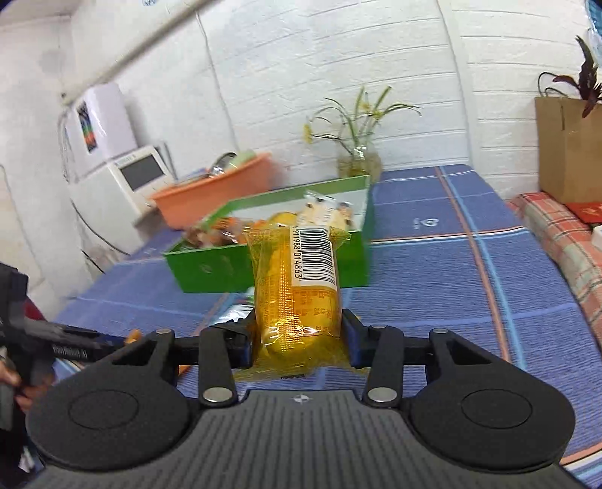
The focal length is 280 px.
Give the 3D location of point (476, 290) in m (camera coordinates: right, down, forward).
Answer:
(0.176, 0.046, 0.245)

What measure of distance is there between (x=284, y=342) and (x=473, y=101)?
2.400 ft

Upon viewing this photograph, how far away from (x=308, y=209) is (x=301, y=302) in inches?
8.94

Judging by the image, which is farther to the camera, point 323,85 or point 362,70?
point 323,85

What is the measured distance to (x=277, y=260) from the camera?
5.37 inches

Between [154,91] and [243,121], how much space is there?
0.399 metres

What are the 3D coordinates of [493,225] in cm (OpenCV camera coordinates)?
(27.4, -2.9, 33.7)

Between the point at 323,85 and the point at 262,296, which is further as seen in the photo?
the point at 323,85

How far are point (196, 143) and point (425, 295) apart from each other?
2.806 ft

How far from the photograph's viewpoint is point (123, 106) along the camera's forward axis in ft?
2.499

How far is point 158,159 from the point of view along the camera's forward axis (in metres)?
0.886

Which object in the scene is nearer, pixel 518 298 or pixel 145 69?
pixel 518 298

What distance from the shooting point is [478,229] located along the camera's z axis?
340 millimetres

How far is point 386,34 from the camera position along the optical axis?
0.531 metres

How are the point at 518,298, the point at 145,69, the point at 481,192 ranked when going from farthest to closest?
the point at 145,69, the point at 481,192, the point at 518,298

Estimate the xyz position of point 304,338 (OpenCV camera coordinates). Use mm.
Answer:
(0, 37, 108)

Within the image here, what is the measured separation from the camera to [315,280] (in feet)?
0.414

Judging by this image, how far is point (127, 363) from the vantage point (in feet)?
0.219

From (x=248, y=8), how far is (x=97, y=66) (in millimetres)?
775

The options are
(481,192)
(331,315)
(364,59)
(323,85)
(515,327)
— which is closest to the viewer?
(331,315)

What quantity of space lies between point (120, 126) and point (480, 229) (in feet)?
3.468

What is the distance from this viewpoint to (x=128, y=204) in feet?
2.478

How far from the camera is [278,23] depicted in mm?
588
